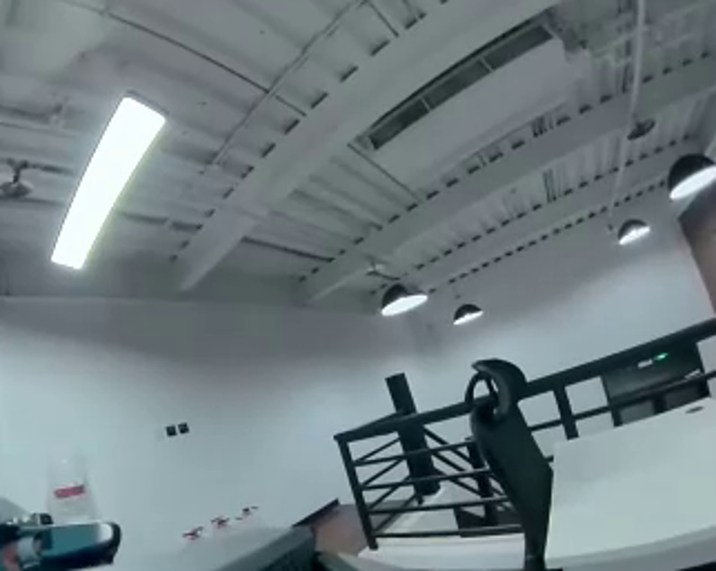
In terms of depth, which comes first from the camera: the spot at x=107, y=278 or the spot at x=612, y=212?
the spot at x=107, y=278
In terms of depth, which comes first from the camera: the spot at x=70, y=189 or the spot at x=368, y=401?
the spot at x=70, y=189
In terms of depth, which comes first from the camera: the spot at x=321, y=374 or the spot at x=63, y=396?
the spot at x=63, y=396
What's the depth of the spot at x=305, y=125 in this frame?
8.5 feet
How far would I have to move to get from the spot at x=368, y=401 to the spot at x=305, y=125 in a straight line?
11.1 feet
What's the distance between the spot at x=63, y=396 and the spot at x=107, y=278?
3.9 feet
